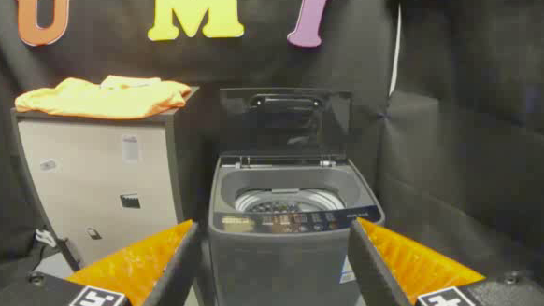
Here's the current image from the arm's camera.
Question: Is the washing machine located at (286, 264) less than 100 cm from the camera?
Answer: yes

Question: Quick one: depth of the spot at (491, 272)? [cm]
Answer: 68.2 cm

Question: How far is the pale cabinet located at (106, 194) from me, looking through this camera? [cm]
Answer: 57.1 cm

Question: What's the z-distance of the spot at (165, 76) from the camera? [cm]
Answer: 103.6 cm

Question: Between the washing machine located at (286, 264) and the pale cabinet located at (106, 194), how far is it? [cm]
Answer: 41.3 cm

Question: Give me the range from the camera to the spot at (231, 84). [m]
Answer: 1.099 m

